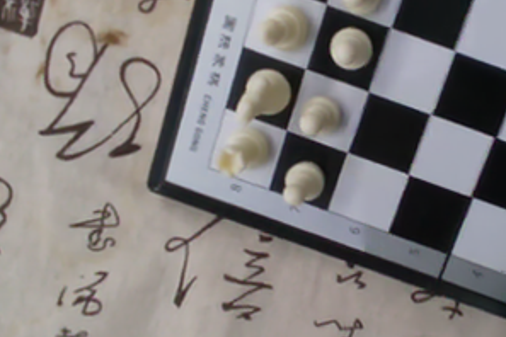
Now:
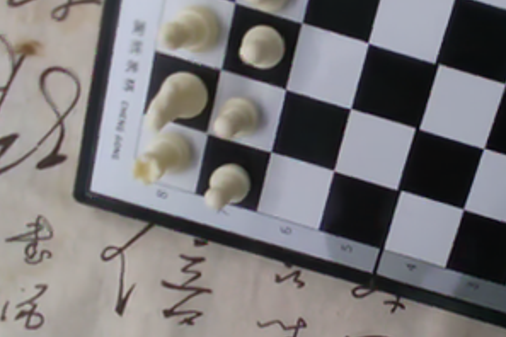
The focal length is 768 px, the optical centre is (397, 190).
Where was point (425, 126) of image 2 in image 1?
[503, 136]
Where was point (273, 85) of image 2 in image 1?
[356, 87]
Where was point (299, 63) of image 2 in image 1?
[384, 67]
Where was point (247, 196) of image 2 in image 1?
[321, 195]
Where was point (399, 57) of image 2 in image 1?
[484, 66]
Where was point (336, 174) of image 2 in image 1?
[411, 178]
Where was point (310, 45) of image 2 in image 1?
[397, 49]
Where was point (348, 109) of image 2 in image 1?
[428, 115]
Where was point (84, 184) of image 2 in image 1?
[160, 174]
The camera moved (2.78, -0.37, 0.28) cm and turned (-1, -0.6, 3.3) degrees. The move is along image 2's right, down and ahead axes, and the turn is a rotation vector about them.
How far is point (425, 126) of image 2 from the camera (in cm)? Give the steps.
In image 1: (503, 136)
Lens distortion: small
Corrected for the turn = (503, 136) rotated by (1, 0.6, -3.3) degrees = (508, 116)
Disparity in x = 508 - 425 = 83 px
Pixels from centre = 508 - 397 = 111 px
Depth = (focal length · move right - pixels from centre · move ahead) / disparity = (768 · 2.78 - 111 · 0.28) / 83 = (2135.04 - 31.08) / 83 = 2103.96 / 83 = 25.3 cm
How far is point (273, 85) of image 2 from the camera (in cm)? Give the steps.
In image 1: (356, 87)
Lens distortion: small
Corrected for the turn = (356, 87) rotated by (1, 0.6, -3.3) degrees = (358, 76)
Disparity in x = 358 - 273 = 85 px
Pixels from centre = 358 - 397 = -39 px
Depth = (focal length · move right - pixels from centre · move ahead) / disparity = (768 · 2.78 - (-39) · 0.28) / 85 = (2135.04 - (-10.92)) / 85 = 2145.96 / 85 = 25.2 cm
